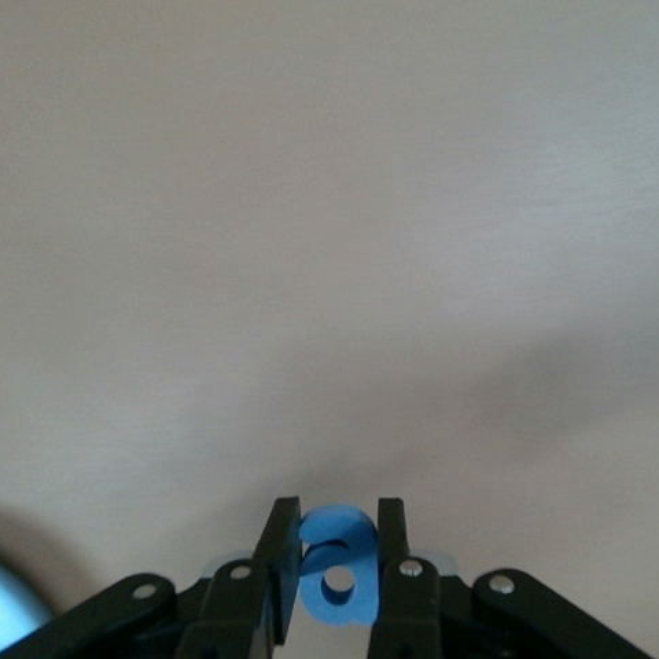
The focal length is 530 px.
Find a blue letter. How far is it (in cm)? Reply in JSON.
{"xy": [339, 559], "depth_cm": 14.6}
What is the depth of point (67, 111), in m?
0.26
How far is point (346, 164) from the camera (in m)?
0.24
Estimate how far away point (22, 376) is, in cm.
27.5
